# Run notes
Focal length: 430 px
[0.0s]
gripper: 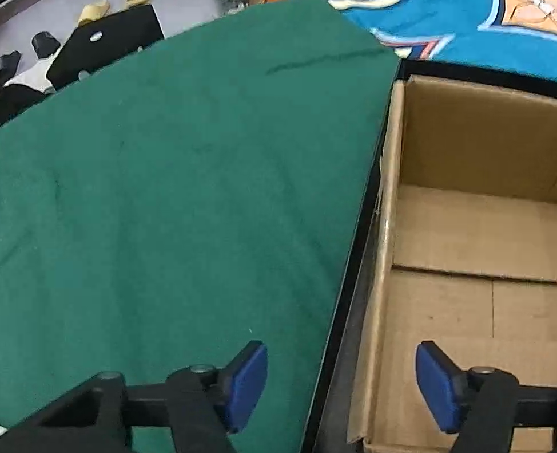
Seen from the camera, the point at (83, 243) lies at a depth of 14.2 inches.
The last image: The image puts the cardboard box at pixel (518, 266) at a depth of 9.7 inches.
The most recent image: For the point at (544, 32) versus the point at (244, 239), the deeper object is the point at (544, 32).
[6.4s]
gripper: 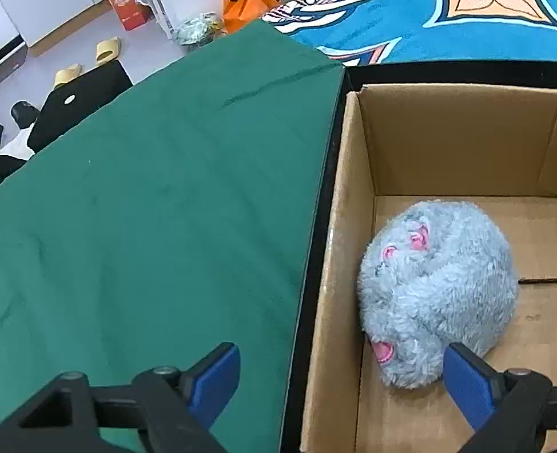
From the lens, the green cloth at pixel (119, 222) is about 15.6 inches away.
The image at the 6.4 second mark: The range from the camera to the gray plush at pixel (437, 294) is 6.9 inches.
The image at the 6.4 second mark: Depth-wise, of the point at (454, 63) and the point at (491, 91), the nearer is the point at (491, 91).
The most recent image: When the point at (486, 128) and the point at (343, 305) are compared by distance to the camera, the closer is the point at (343, 305).
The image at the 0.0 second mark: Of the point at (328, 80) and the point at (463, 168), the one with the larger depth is the point at (328, 80).
